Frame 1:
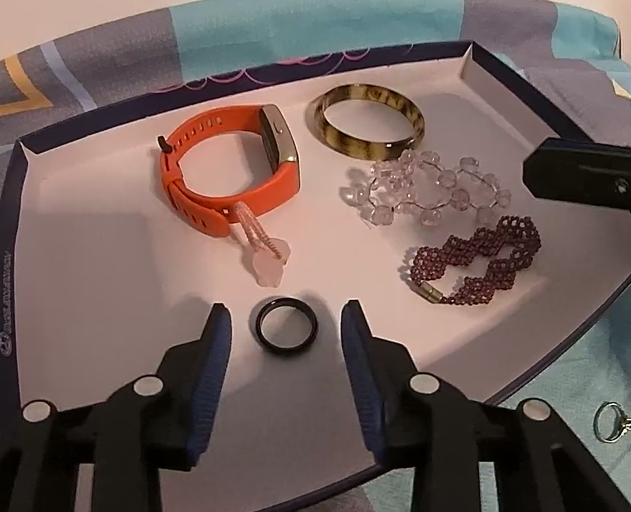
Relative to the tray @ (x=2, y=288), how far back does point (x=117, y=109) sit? 5.4 centimeters
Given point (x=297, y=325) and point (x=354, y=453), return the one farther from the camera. point (x=297, y=325)
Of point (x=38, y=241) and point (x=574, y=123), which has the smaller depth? point (x=38, y=241)
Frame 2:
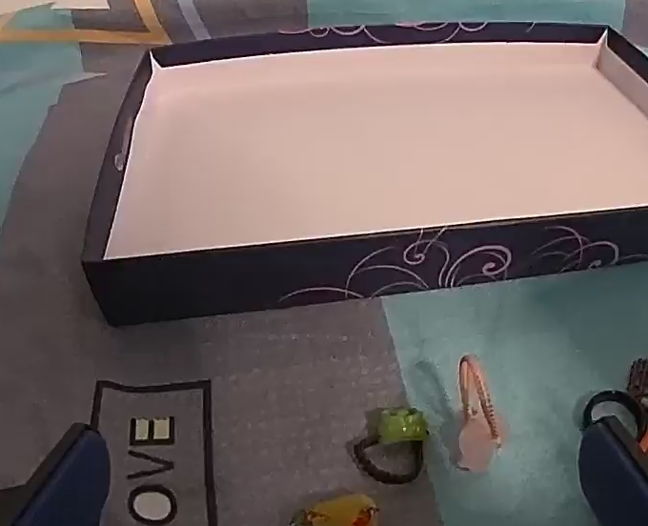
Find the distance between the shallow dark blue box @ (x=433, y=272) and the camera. 20.6 centimeters
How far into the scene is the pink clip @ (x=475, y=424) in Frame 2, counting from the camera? 16.5 centimeters
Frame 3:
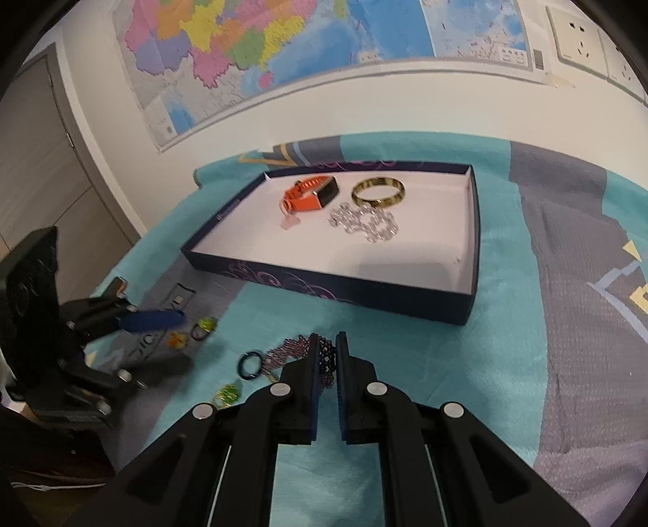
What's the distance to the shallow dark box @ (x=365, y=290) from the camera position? 15.7 centimeters
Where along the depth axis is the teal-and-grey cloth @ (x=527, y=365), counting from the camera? 10.7 centimeters
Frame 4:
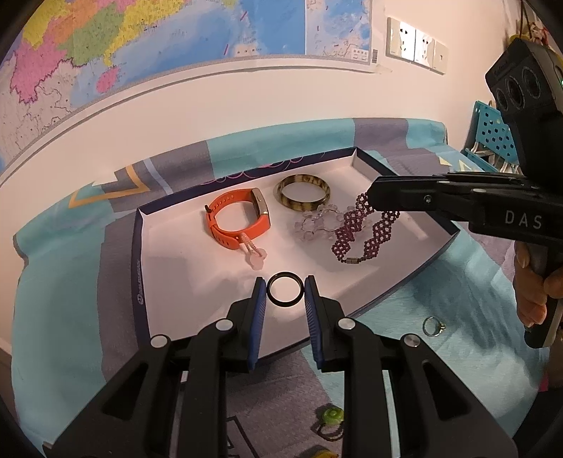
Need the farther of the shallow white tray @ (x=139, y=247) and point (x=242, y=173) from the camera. point (x=242, y=173)
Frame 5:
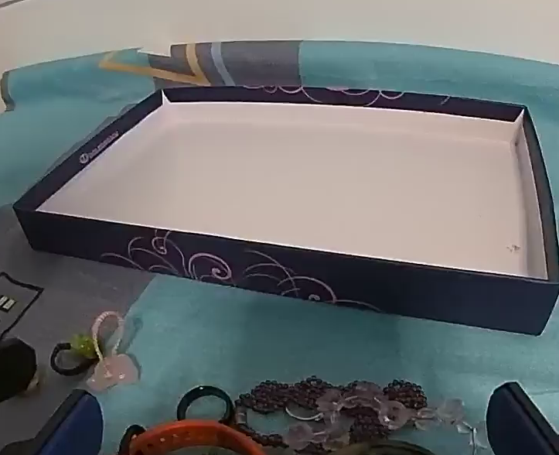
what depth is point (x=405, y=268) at 18.3 centimeters
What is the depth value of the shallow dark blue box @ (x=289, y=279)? 20.9 centimeters
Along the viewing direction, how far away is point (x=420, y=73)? 37.8 centimeters
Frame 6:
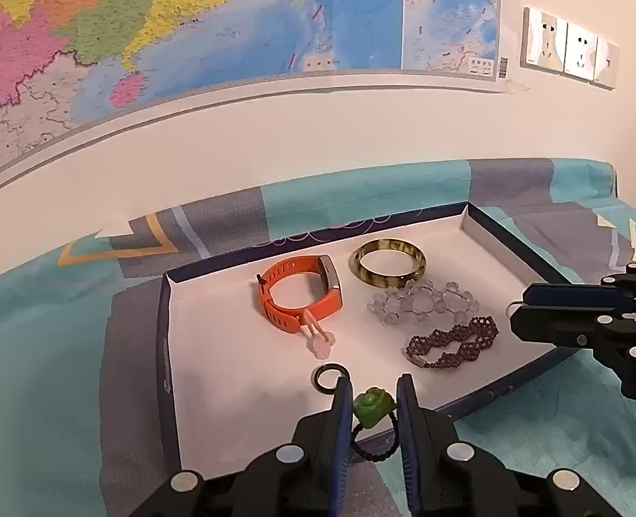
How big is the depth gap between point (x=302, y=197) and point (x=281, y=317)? 12.2 centimeters
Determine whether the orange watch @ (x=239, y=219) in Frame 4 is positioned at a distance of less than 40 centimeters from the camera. yes
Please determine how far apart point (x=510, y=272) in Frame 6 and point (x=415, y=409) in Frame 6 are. 24.2 centimeters
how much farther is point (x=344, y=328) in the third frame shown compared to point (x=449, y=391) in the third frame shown 5.0 centimeters
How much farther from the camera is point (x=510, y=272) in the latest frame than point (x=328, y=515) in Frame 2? 13.4 centimeters
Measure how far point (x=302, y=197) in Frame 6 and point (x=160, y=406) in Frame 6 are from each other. 24.9 centimeters
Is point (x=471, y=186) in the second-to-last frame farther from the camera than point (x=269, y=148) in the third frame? no
